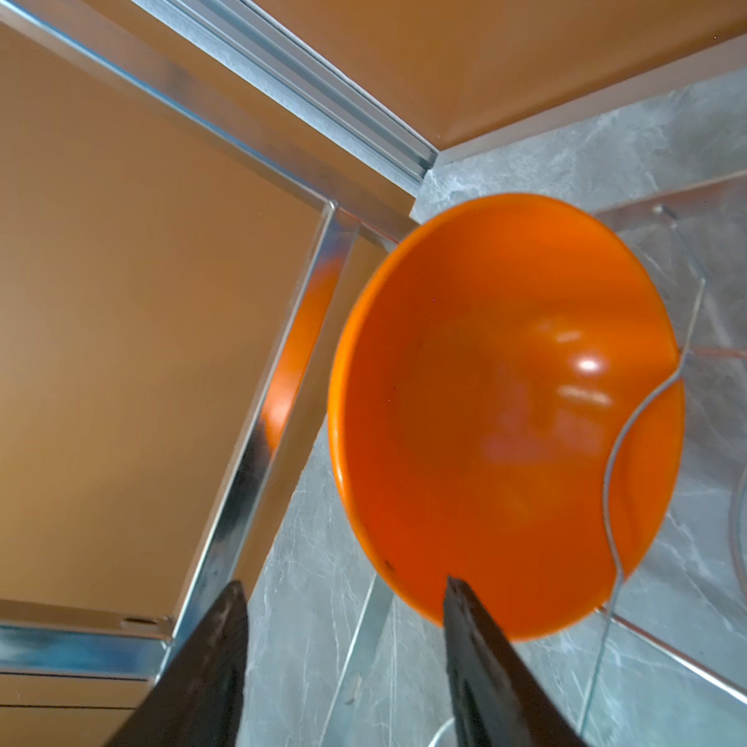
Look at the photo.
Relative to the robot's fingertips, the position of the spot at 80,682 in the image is lower.
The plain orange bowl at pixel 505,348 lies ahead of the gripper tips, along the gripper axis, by 6 cm.
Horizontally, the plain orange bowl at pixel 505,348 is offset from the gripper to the right.
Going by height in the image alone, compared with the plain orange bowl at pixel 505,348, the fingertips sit lower.
